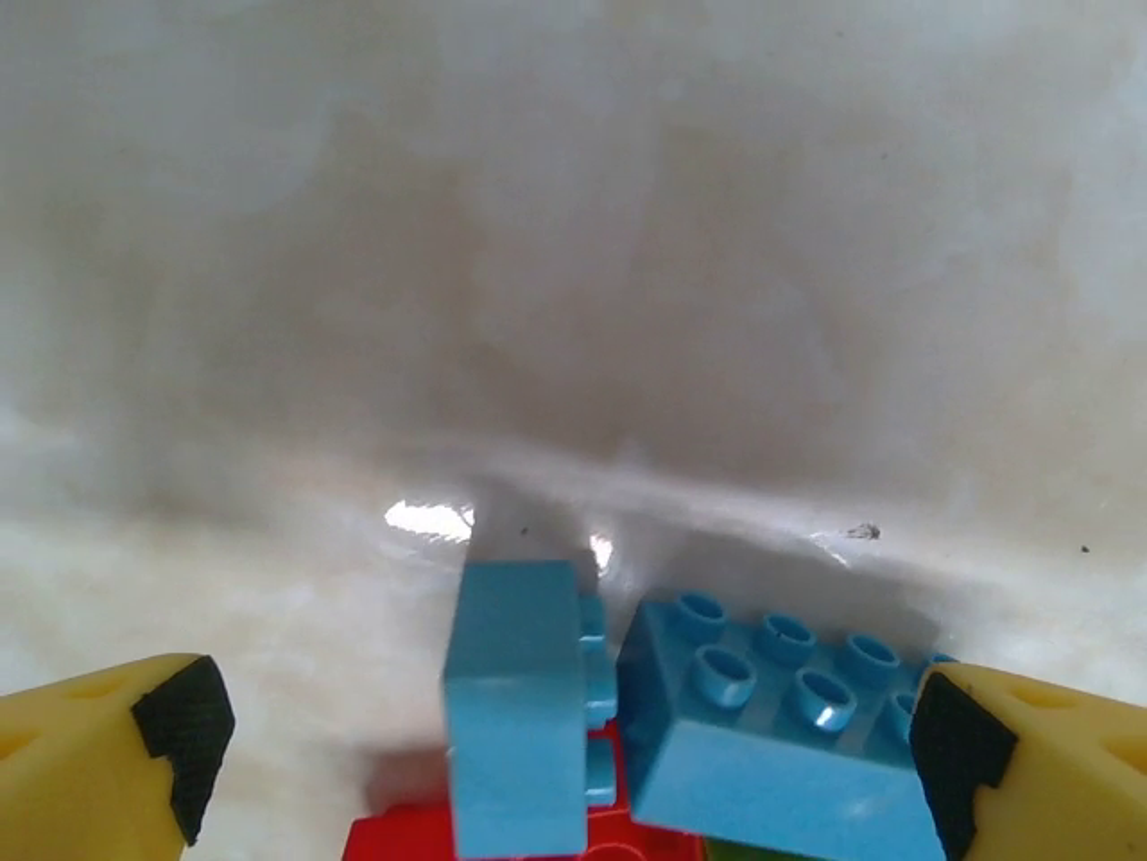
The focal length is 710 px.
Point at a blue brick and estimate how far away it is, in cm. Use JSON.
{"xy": [527, 677], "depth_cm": 9.4}
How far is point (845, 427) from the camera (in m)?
0.117
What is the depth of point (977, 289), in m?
0.111
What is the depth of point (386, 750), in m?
0.134
